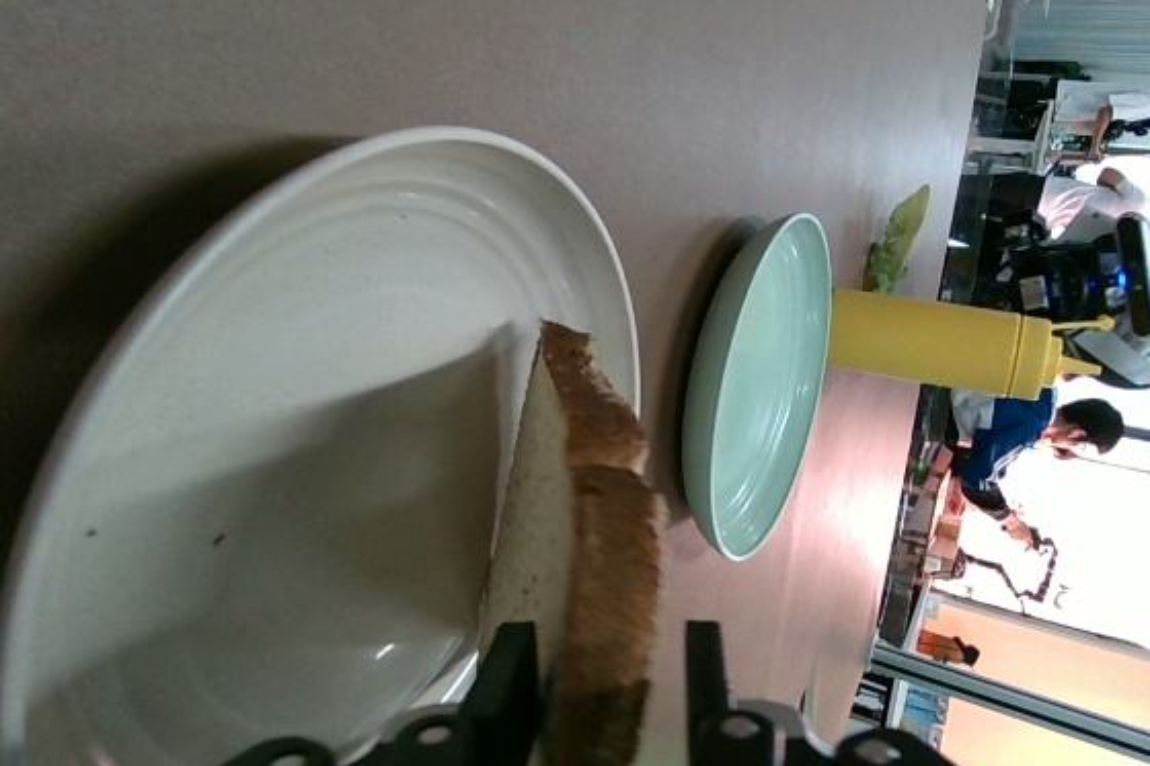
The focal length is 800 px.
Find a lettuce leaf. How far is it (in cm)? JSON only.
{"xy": [898, 239], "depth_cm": 77.5}
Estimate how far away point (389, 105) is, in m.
0.195
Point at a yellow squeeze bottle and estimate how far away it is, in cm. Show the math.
Location: (935, 339)
Edge pixels: (956, 389), (970, 306)
Size in pixels = √((970 − 956)² + (389 − 306)²) = 84 px
Real size ≈ 6.5 cm
Distance from the camera = focal length × real size ÷ size in pixels = 800 × 6.5 ÷ 84 = 61.9 cm
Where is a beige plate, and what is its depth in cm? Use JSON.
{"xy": [245, 463], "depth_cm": 16.8}
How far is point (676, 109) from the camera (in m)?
0.337
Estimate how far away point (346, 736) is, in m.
0.211
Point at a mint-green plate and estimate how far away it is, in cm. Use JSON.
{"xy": [750, 387], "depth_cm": 48.9}
